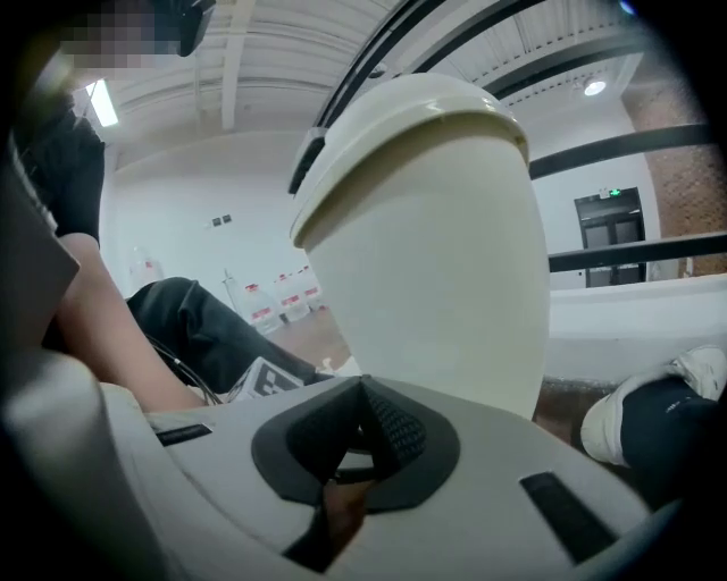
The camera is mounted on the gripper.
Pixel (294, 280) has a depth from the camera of 2.07 m.
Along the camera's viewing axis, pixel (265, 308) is 1.88 m out.
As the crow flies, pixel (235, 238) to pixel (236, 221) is 0.23 m.
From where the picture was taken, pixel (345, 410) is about 0.09 m away.
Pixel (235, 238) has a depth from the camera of 1.79 m.
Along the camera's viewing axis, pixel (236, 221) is 1.80 m out.
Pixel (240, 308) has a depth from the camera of 1.78 m.
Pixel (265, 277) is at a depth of 1.94 m.
